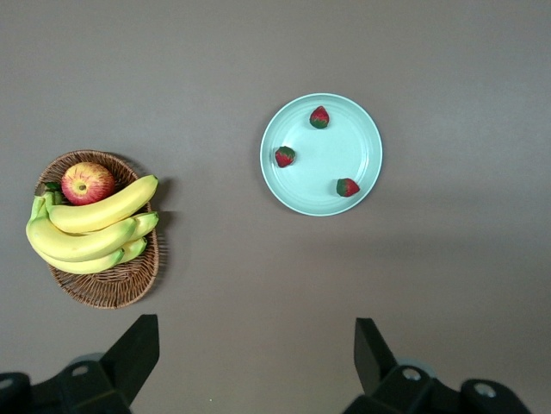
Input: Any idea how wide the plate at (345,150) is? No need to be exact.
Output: Approx. 8 in.
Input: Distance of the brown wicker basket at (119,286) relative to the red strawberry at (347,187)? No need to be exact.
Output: Approx. 18 in.
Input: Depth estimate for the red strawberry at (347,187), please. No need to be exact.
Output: Approx. 21 in.
